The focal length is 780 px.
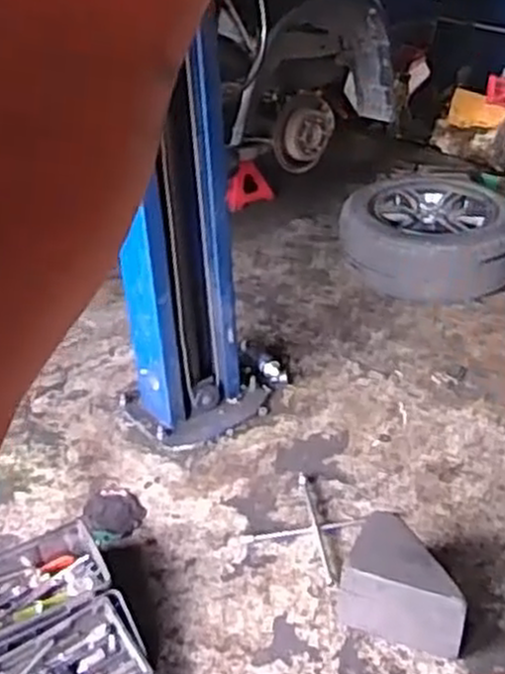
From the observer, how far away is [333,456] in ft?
7.422

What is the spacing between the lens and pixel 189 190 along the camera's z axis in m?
2.143

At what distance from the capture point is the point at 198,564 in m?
1.981

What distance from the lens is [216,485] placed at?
2211 mm

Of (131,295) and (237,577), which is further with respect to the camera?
(131,295)

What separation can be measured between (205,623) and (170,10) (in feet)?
5.799

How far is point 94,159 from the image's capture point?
0.224 m

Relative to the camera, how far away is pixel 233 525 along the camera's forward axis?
2.086 m

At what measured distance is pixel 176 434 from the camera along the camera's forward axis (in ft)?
7.788

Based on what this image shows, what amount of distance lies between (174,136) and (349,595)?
120.4cm

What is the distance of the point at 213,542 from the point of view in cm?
203.9

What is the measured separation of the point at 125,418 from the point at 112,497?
32.7 cm

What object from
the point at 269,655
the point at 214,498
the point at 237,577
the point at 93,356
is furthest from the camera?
the point at 93,356

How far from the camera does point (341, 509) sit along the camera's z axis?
2092 mm

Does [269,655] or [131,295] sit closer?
[269,655]

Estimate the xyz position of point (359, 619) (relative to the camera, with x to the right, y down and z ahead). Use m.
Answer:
(0.246, 0.646, 1.771)

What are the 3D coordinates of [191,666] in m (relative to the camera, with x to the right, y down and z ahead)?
(-0.132, 0.724, 1.733)

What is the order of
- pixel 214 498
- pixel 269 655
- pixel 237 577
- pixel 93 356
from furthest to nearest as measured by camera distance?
1. pixel 93 356
2. pixel 214 498
3. pixel 237 577
4. pixel 269 655

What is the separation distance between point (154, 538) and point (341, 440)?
0.630m

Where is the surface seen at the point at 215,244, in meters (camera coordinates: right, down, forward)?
(-0.104, -0.263, 2.243)

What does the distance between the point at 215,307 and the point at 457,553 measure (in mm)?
980

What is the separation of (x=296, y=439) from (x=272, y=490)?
0.218 meters

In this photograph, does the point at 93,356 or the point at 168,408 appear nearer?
the point at 168,408
